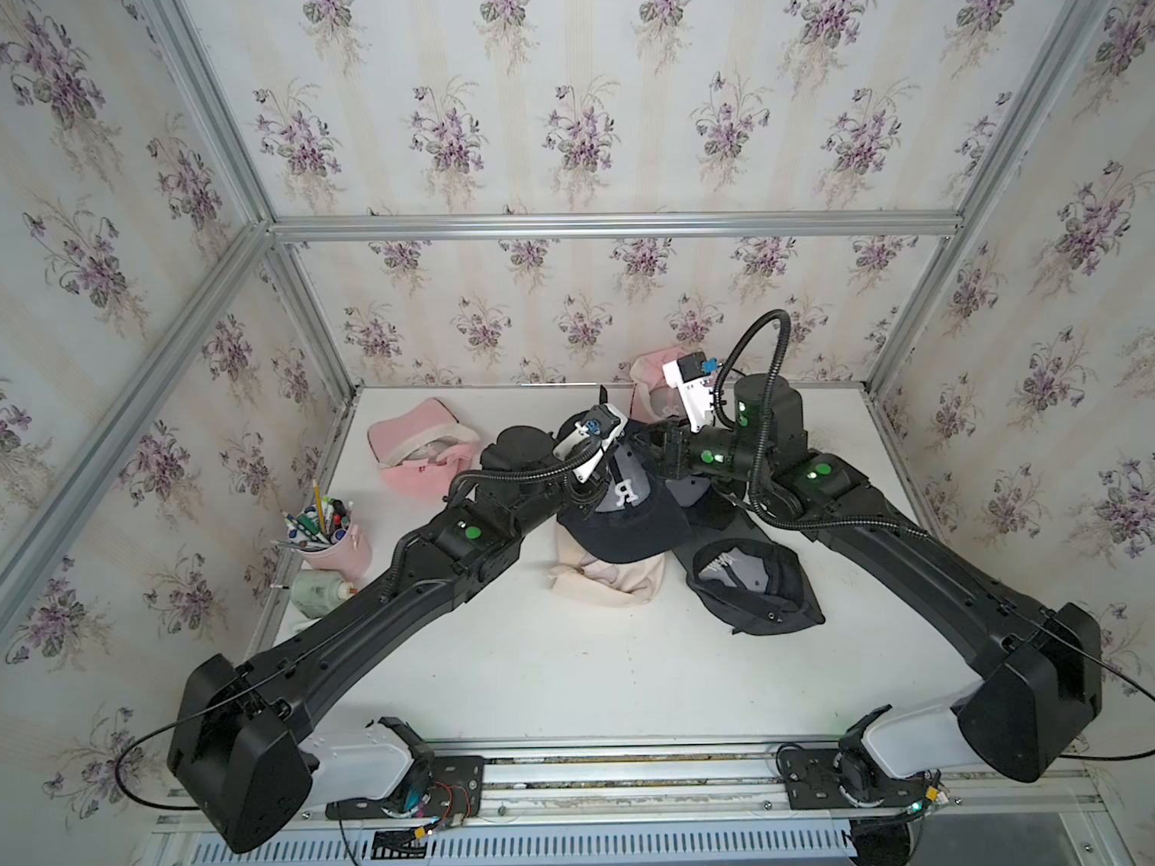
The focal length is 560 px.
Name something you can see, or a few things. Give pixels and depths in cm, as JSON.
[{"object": "pink pen holder cup", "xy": [325, 535], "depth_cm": 90.5}, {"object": "pink cap", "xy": [421, 452], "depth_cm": 111.5}]
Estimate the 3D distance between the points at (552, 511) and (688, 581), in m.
0.37
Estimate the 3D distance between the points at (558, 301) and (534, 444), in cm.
63.9
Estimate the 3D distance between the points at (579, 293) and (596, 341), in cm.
12.1
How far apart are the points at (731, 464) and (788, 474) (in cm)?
7.0
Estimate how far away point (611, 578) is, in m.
0.94
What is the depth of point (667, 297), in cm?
112.9
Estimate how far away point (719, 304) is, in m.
1.15
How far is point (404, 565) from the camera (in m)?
0.51
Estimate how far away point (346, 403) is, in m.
1.27
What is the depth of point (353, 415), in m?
1.19
